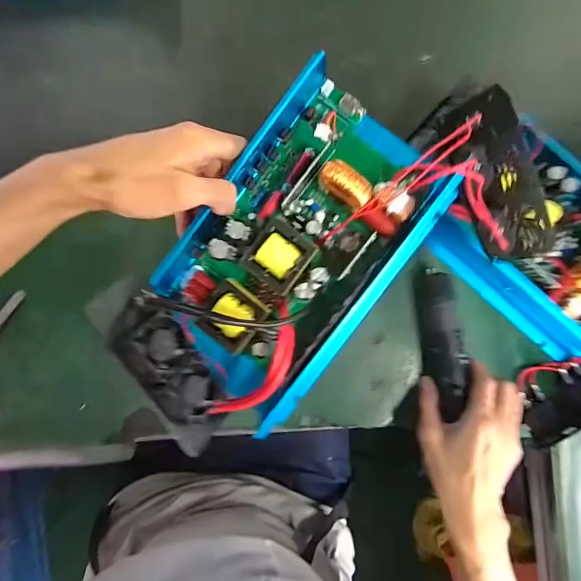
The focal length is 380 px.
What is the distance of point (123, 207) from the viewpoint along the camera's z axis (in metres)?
0.255

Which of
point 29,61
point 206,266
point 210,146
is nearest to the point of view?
point 210,146

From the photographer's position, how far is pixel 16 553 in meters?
0.851

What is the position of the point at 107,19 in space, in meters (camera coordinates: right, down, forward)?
(-0.237, -0.351, 0.493)

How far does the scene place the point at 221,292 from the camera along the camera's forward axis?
0.993 ft

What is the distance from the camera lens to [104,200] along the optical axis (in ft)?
0.815

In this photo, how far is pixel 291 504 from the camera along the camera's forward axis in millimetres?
508

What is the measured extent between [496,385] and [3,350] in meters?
0.527

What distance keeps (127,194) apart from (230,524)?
426 mm

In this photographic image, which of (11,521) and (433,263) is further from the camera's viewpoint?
(11,521)

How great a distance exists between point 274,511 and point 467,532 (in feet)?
0.806

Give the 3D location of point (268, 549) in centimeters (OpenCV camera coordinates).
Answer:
(-2.4, 27.7, 40.6)

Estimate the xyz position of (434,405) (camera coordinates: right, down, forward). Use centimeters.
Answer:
(15.0, 12.0, 39.7)

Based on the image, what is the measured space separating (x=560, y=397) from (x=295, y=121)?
40.6 cm

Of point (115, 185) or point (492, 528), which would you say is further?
point (492, 528)

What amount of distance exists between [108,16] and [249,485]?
0.641 metres

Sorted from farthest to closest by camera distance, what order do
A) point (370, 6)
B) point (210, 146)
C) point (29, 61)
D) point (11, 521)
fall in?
point (11, 521), point (370, 6), point (29, 61), point (210, 146)

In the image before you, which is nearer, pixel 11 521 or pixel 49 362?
pixel 49 362

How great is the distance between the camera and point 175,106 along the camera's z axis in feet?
1.657

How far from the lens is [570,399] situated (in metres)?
0.419

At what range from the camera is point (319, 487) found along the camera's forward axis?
519 mm

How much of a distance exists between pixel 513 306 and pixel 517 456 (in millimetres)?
159

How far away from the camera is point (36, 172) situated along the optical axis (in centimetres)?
24.0
